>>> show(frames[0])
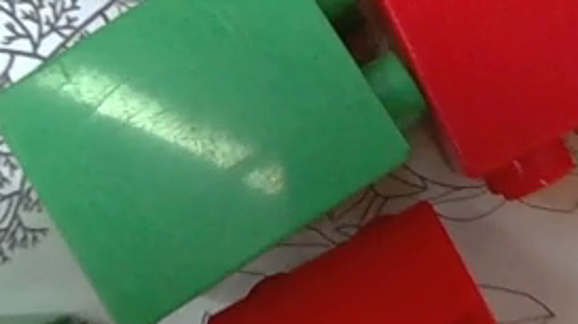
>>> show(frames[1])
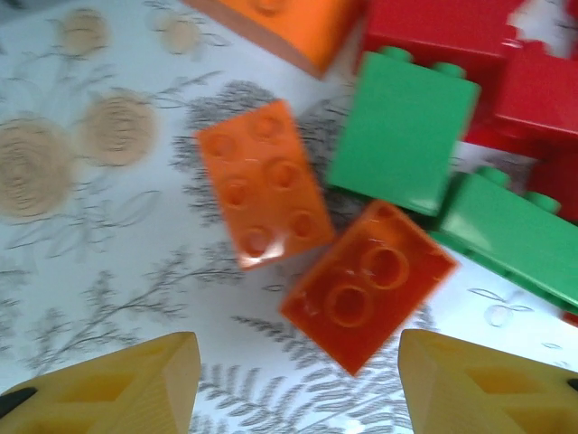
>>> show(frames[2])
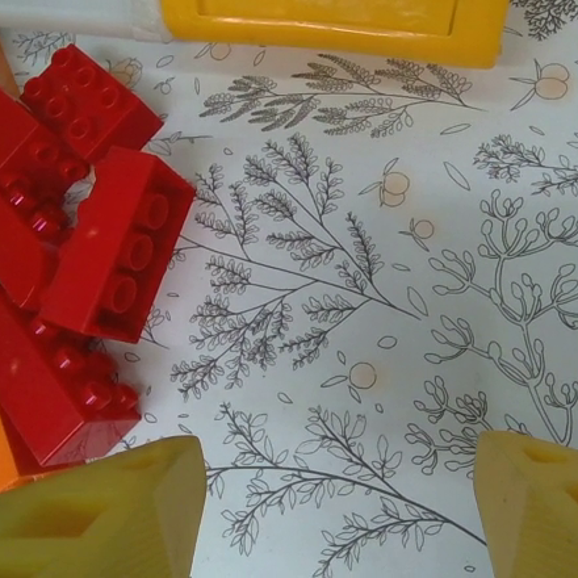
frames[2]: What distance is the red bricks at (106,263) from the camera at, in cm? Depth: 16.7 centimetres.
